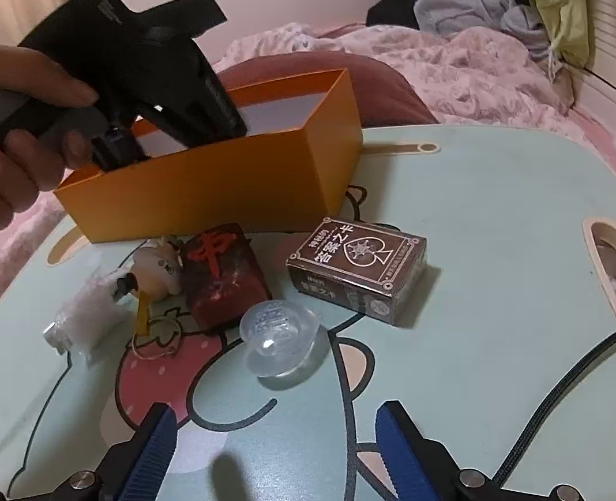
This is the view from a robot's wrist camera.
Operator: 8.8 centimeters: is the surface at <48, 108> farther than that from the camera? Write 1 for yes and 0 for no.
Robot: 1
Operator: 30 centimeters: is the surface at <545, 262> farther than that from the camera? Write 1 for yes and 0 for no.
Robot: 0
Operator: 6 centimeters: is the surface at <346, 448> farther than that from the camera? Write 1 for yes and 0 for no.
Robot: 1
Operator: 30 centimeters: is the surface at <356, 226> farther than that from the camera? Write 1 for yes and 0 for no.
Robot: 0
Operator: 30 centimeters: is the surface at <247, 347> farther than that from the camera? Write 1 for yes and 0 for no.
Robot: 0
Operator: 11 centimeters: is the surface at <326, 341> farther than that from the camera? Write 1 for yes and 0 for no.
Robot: 1
